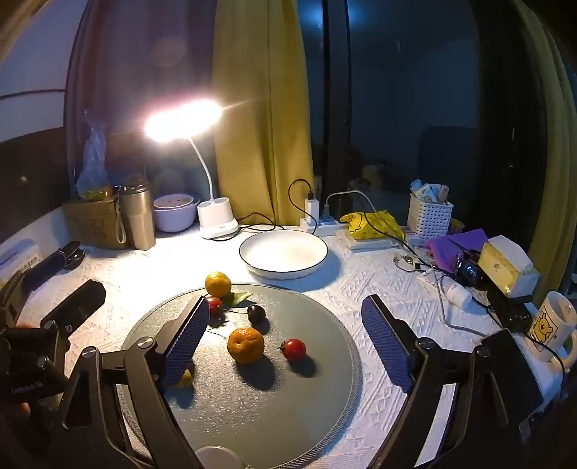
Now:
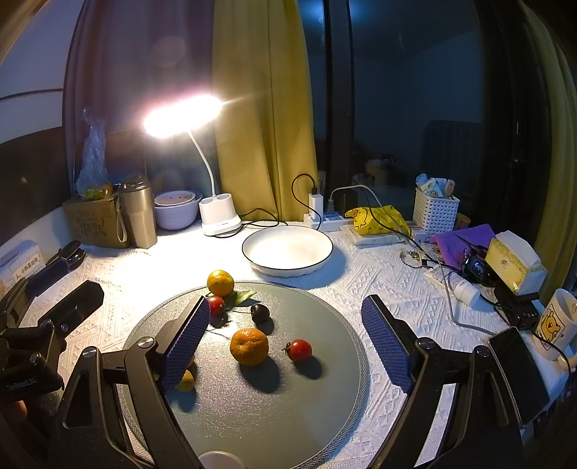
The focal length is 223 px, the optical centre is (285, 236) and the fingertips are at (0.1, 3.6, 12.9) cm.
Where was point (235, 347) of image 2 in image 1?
[232, 346]
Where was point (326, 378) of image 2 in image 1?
[320, 376]
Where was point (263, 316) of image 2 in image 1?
[259, 317]
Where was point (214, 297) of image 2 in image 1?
[212, 298]
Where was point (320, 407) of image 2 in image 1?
[314, 404]
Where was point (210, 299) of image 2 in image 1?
[209, 300]
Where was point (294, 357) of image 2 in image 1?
[289, 356]
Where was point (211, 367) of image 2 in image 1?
[208, 365]
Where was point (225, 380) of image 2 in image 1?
[222, 378]
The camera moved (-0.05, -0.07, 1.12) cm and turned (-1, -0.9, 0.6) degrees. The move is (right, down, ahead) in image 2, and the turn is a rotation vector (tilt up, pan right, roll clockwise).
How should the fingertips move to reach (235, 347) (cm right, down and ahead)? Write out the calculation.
Same point in image 1: (232, 346)
Lens distortion: too large to triangulate
Estimated depth ≈ 21.7 cm
Right of the camera ≈ -5.5 cm
Down from the camera ≈ 12.2 cm
Offset = (right, down, depth) - fingertips = (-5.5, 12.2, 21.7) - (0.1, 3.6, 12.9) = (-5.6, 8.6, 8.8) cm
If I closed now, would that point be between the fingertips? no
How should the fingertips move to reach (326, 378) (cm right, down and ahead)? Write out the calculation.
Same point in image 1: (320, 376)
Lens distortion: too large to triangulate
Estimated depth ≈ 20.8 cm
Right of the camera ≈ 4.6 cm
Down from the camera ≈ 15.9 cm
Offset = (right, down, depth) - fingertips = (4.6, 15.9, 20.8) - (0.1, 3.6, 12.9) = (4.5, 12.3, 7.9) cm
If I closed now, would that point be between the fingertips? no
